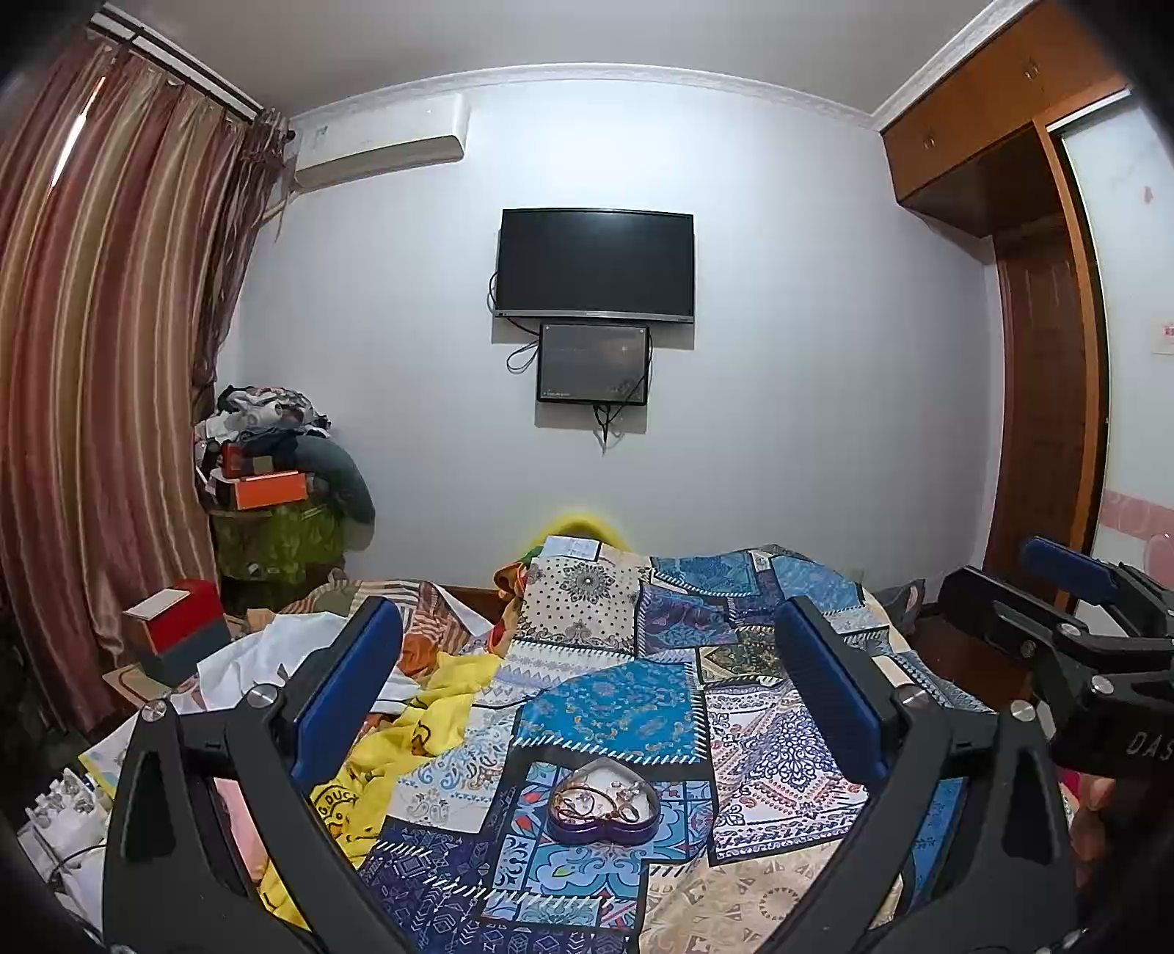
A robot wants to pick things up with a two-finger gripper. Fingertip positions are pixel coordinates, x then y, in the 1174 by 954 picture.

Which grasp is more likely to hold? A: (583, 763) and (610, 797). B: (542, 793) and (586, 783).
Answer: A

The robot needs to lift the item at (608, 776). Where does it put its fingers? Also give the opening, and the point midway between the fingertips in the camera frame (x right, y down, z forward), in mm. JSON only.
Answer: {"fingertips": [[600, 793], [639, 769]], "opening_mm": 58, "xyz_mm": [31, 296, 361]}

